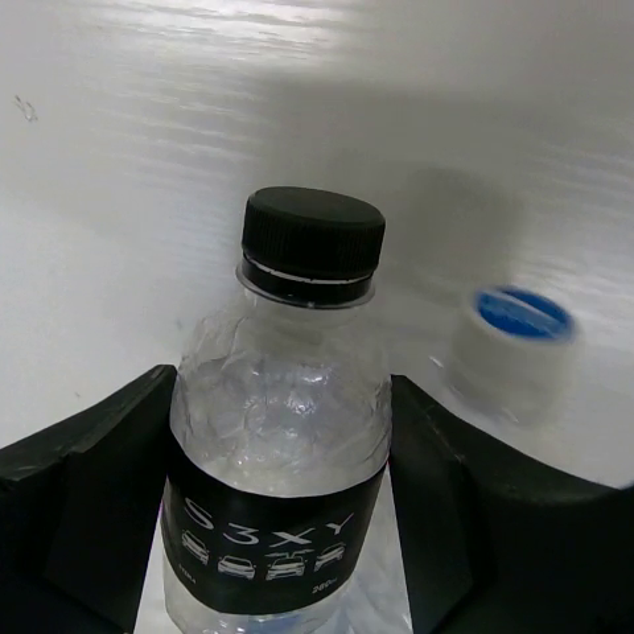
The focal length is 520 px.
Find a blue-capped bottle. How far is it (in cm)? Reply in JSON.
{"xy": [513, 346], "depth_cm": 18.3}
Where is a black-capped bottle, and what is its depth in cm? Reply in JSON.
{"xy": [281, 436], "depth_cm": 11.5}
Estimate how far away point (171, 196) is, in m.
0.169
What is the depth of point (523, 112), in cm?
14.1
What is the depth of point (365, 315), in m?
0.184
